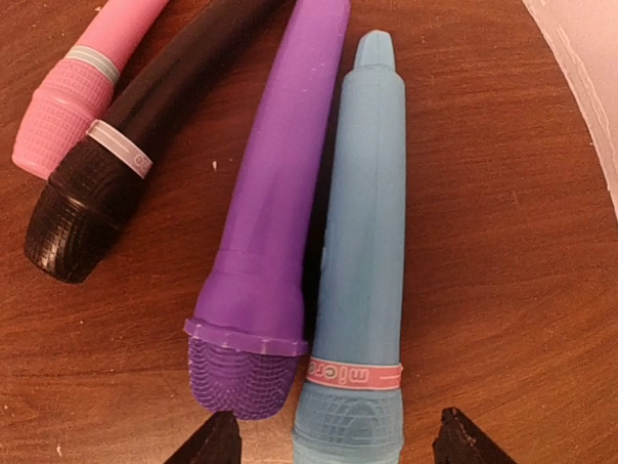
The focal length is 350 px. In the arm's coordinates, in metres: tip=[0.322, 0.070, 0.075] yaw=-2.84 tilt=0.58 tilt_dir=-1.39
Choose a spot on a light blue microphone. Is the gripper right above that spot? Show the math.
Light blue microphone: pixel (349, 439)
Where the gripper would land: (332, 404)
Error right in the picture ≈ 0.006 m
Error up in the picture ≈ -0.014 m
Picture right, in the arm's axes = (cos(yaw), sin(yaw)) = (cos(-2.84), sin(-2.84)) = (-0.955, -0.297)
Picture up, in the arm's axes = (-sin(yaw), cos(yaw)) = (0.297, -0.955)
Move = error right * picture right + error up * picture up = 0.006 * (-0.955, -0.297) + (-0.014) * (0.297, -0.955) = (-0.010, 0.012) m
Target = tip + move = (0.322, 0.070) + (-0.010, 0.012) = (0.312, 0.082) m
Length of the move = sqrt((-0.010)^2 + 0.012^2) = 0.016 m
Lined up (within 0.02 m)? 0.016 < 0.02, so yes
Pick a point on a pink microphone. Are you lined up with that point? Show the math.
Pink microphone: pixel (74, 94)
Where the gripper would land: (332, 404)
Error right in the picture ≈ -0.124 m
Error up in the picture ≈ 0.132 m
Picture right, in the arm's axes = (cos(yaw), sin(yaw)) = (cos(-2.84), sin(-2.84)) = (-0.955, -0.297)
Picture up, in the arm's axes = (-sin(yaw), cos(yaw)) = (0.297, -0.955)
Move = error right * picture right + error up * picture up = -0.124 * (-0.955, -0.297) + 0.132 * (0.297, -0.955) = (0.158, -0.089) m
Target = tip + move = (0.322, 0.070) + (0.158, -0.089) = (0.480, -0.019) m
Length of the move = sqrt(0.158^2 + (-0.089)^2) = 0.181 m
Lined up (within 0.02 m)? 0.181 >= 0.02, so no
